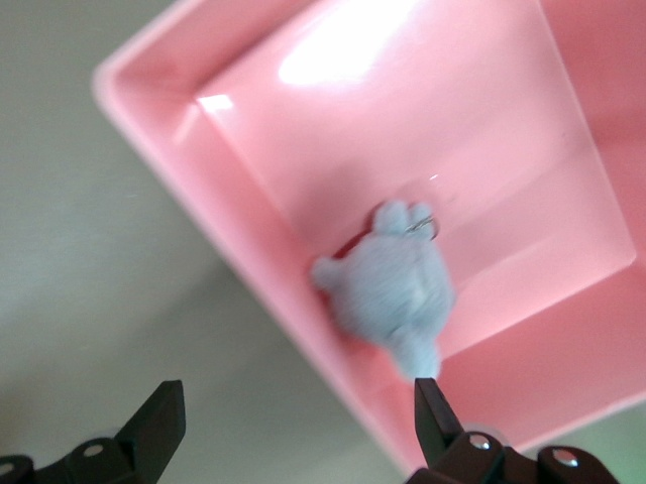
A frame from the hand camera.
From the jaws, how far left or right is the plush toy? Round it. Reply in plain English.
Measured left/right from the fingertips, the plush toy sits 0.05 m to the right.
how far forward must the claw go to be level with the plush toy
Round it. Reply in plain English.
Measured along the approach axis, the fingertips are short of the plush toy by 0.09 m.
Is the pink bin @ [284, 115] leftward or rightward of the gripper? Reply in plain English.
With the gripper as reference, the pink bin sits to the left.
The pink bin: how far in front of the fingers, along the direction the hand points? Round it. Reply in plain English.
Along where the gripper points, the separation between its tips and the pink bin is 0.12 m.
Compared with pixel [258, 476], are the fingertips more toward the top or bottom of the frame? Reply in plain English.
The fingertips are closer to the top edge than pixel [258, 476].
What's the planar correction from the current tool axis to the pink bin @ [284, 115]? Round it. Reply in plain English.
The alignment correction needed for the pink bin @ [284, 115] in the gripper frame is 0.02 m to the left and 0.14 m up.
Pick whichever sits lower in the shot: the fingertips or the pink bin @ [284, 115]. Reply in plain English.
In the shot, the fingertips appear lower than the pink bin @ [284, 115].
